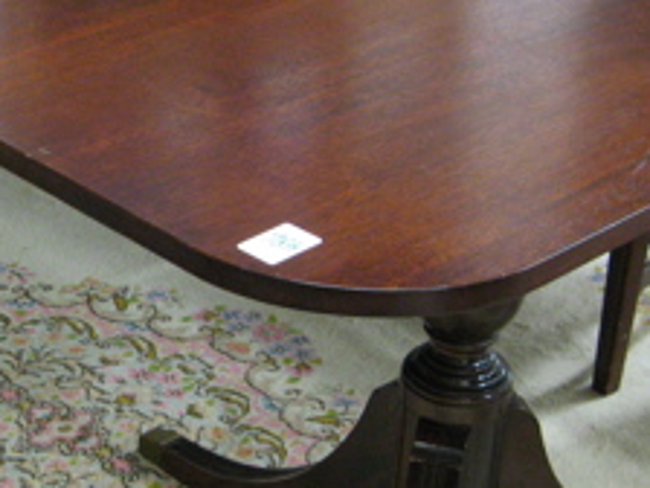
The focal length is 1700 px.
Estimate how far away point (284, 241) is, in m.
1.208
